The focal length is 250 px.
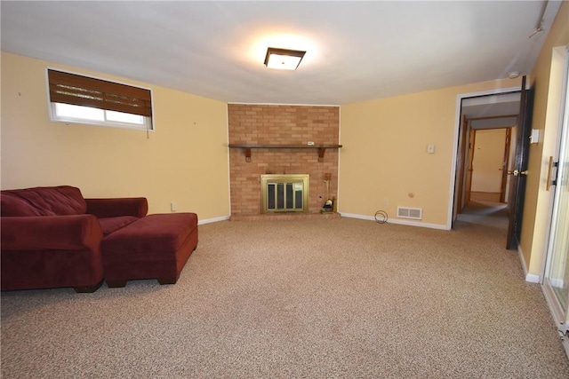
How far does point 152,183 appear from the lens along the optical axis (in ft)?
11.9

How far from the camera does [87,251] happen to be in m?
1.90

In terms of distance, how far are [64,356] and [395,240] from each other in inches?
129

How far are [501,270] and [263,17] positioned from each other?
10.0 ft

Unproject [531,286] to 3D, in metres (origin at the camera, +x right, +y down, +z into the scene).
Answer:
(2.02, 0.79, 2.05)

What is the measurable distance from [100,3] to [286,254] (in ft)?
8.64

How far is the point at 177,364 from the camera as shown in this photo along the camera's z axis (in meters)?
1.29

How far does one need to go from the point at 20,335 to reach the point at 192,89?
321 cm

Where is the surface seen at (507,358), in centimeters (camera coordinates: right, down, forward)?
(117, 89, 132)

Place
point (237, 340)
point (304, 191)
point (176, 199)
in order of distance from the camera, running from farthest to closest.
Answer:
point (304, 191), point (176, 199), point (237, 340)

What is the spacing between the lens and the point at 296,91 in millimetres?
3793

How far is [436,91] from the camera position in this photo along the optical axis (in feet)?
12.2

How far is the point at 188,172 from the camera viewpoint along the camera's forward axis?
402 cm

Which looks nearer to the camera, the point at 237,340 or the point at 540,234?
the point at 237,340

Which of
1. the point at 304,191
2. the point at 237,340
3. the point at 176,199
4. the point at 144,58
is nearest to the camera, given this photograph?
the point at 237,340

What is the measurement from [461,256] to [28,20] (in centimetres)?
448

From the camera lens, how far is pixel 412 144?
4.02m

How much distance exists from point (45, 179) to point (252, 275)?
2.51 meters

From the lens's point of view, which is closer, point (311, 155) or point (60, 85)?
point (60, 85)

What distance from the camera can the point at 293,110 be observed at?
4.55 meters

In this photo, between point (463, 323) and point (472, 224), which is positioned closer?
point (463, 323)

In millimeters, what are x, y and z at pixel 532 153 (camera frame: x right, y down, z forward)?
(2460, -353, 2492)

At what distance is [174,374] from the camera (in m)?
1.23
